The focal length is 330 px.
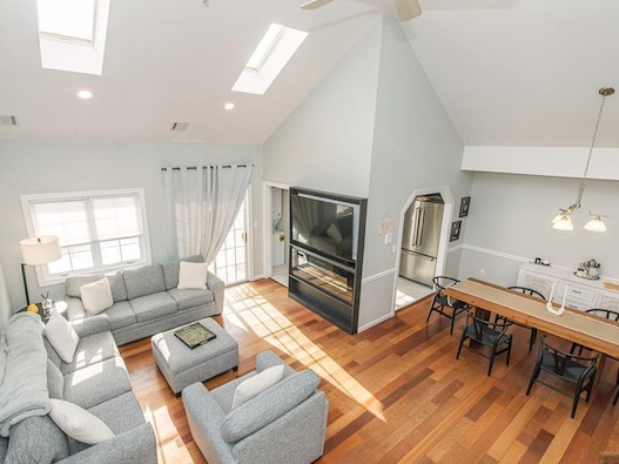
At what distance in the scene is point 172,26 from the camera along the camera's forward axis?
10.3ft

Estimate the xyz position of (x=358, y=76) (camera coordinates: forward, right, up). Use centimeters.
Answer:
(437, 64, 204)

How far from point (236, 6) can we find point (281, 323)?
4.25 m

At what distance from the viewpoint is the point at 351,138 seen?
4606 millimetres

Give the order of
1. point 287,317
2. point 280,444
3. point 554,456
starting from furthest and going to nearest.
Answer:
point 287,317 > point 554,456 > point 280,444

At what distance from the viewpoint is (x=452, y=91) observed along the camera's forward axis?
16.2ft

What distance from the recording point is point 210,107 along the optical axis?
4604 mm

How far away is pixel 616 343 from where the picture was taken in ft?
11.8

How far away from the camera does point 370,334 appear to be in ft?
16.7

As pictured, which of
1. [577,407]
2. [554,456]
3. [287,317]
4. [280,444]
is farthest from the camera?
[287,317]

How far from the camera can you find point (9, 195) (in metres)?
4.14

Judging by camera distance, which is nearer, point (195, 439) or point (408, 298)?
point (195, 439)

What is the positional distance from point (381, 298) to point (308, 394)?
2.89 m

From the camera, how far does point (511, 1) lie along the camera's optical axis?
3.36 m

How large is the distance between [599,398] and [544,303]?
1175mm

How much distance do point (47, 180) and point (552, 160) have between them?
739 cm

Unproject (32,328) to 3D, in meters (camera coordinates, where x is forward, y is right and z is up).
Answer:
(3.38, -2.97, -1.03)

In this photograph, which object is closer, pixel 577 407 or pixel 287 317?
pixel 577 407

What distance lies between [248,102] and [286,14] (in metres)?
1.57

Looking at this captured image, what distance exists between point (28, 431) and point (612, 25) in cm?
591

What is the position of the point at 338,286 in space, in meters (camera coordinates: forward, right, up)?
(5.23, 0.46, -0.87)

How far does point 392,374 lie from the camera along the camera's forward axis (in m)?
4.21

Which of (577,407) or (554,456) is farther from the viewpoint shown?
(577,407)
